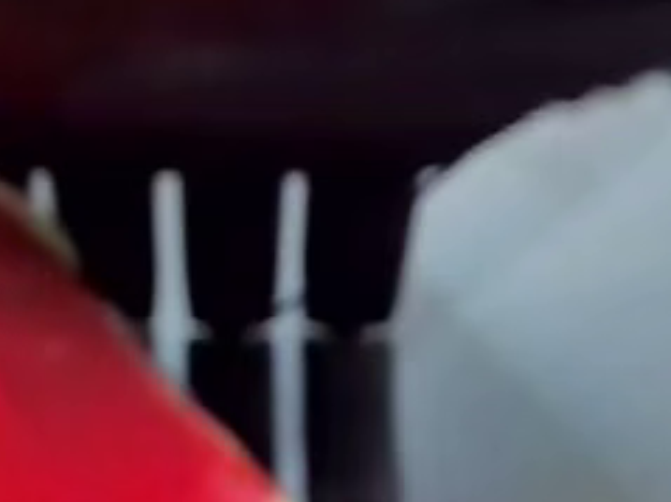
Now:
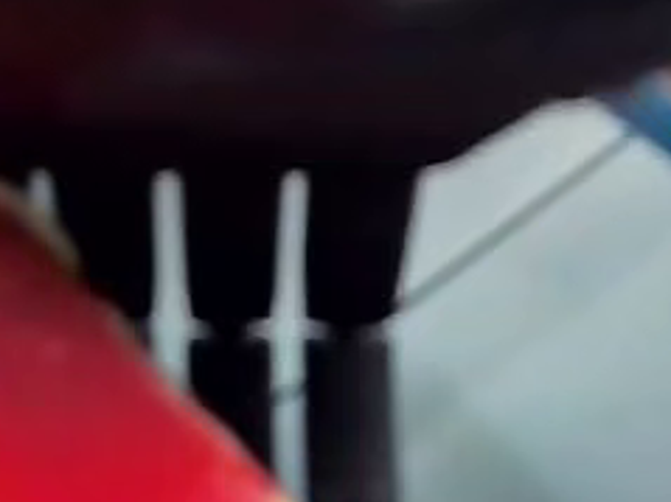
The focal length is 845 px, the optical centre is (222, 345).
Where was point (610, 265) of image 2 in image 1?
[607, 164]
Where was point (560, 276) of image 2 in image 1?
[555, 177]
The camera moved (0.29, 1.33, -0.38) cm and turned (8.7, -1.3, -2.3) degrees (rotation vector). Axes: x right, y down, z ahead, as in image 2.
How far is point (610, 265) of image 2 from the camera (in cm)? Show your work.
Match in image 1: (607, 164)
Lens distortion: small
Corrected for the turn = (607, 164) rotated by (-8.7, 1.3, 2.3) degrees = (627, 309)
Parallax in y = 309 - 265 = 44 px
Pixels from centre = 309 - 345 = -36 px
Depth = (focal length * move down - pixels from centre * move ahead) / parallax = (845 * 1.33 - (-36) * (-0.38)) / 44 = (1123.85 - 13.68) / 44 = 1110.17 / 44 = 25.2 cm
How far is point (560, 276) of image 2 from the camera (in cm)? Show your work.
Match in image 1: (555, 177)
Lens distortion: small
Corrected for the turn = (555, 177) rotated by (-8.7, 1.3, 2.3) degrees = (575, 320)
Parallax in y = 320 - 276 = 44 px
Pixels from centre = 320 - 345 = -25 px
Depth = (focal length * move down - pixels from centre * move ahead) / parallax = (845 * 1.33 - (-25) * (-0.38)) / 44 = (1123.85 - 9.5) / 44 = 1114.35 / 44 = 25.3 cm
